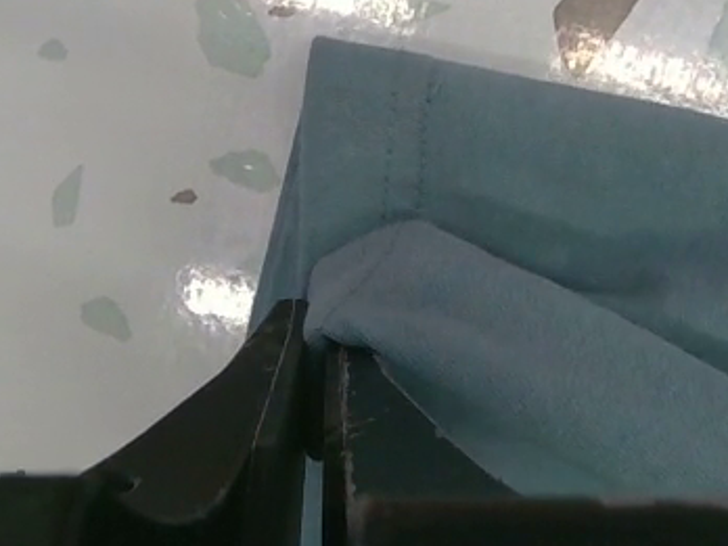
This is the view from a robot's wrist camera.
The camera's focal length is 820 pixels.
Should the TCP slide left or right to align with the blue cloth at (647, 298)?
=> Right
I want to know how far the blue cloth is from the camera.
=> ~144 mm
